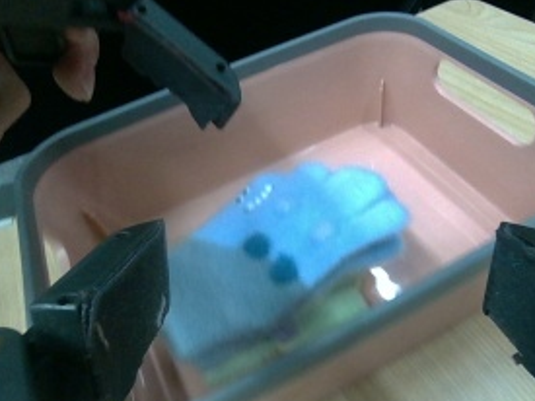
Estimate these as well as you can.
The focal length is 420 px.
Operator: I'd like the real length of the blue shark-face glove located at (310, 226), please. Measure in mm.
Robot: 123 mm
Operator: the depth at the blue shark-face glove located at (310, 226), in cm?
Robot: 20.1 cm
